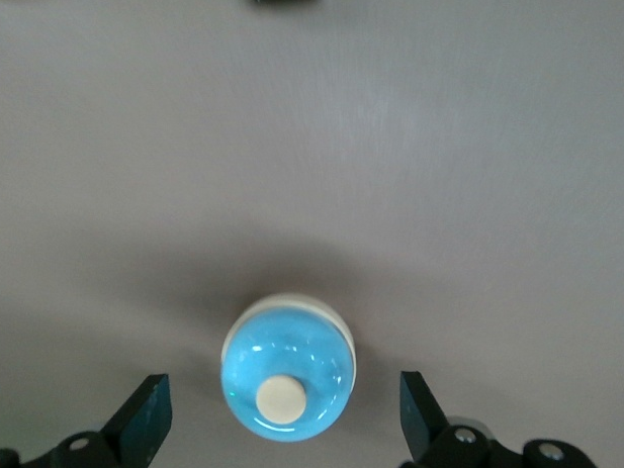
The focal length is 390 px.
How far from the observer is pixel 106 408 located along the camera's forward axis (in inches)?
7.83

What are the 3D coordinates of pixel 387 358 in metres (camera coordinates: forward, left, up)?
(0.186, -0.036, -0.060)

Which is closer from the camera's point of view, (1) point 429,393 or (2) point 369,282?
(1) point 429,393

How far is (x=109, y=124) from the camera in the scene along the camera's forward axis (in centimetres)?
18.4

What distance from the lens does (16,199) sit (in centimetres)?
19.1

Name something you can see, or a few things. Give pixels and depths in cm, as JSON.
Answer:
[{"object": "bell", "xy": [286, 367], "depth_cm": 15.1}]

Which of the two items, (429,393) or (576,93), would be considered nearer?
(429,393)

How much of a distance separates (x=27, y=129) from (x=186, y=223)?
90 mm

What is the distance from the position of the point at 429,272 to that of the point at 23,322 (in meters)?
0.204

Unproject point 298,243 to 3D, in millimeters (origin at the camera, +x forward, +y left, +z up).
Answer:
(184, 6, -4)

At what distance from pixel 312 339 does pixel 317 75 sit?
0.115 metres

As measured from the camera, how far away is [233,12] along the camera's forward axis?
0.175m

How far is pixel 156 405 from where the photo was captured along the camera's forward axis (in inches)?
5.30

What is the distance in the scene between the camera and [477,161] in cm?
17.5

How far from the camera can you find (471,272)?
7.09 inches

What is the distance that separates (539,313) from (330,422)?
0.108 m

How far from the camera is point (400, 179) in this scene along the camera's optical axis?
0.178 metres

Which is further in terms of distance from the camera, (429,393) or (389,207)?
(389,207)
